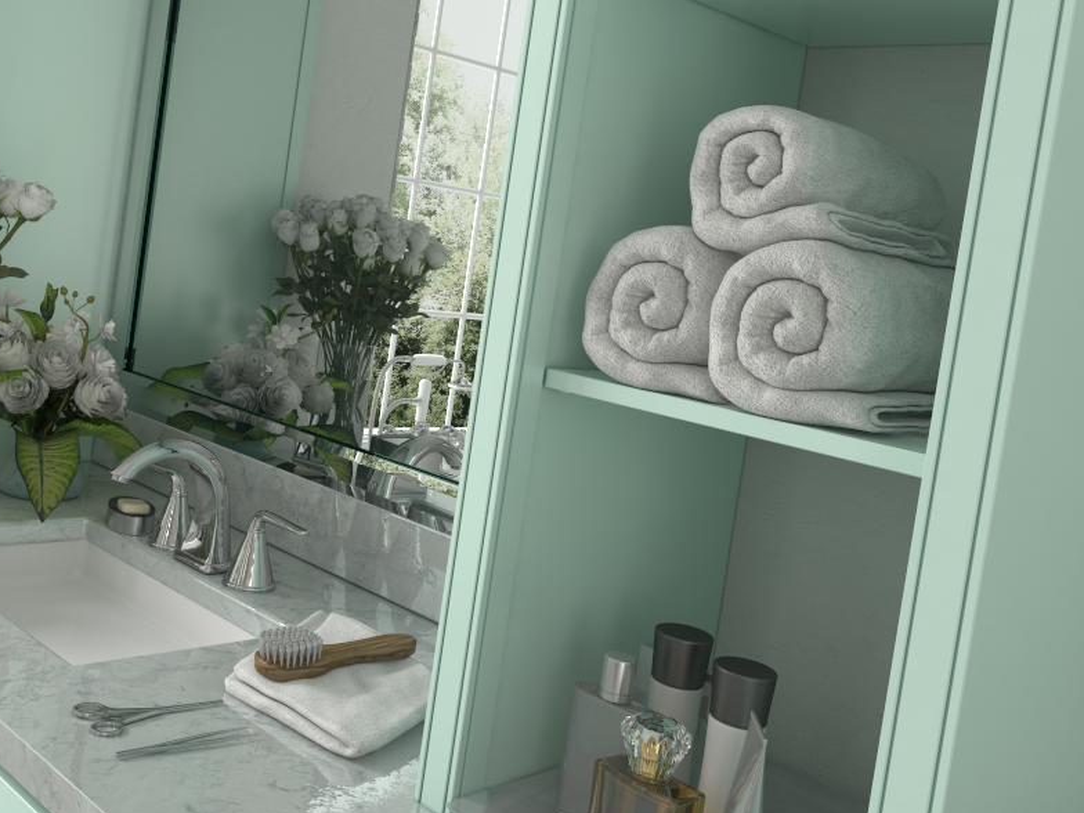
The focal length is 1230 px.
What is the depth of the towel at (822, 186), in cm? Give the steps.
Edges: (689, 177), (942, 192)
True span ≈ 24.1 cm
Span in the image = √((942 - 689)² + (192 - 177)²) = 253 px
Distance from the camera = focal length × true span / span in the image = 1230 × 24.1 / 253 = 117.2 cm
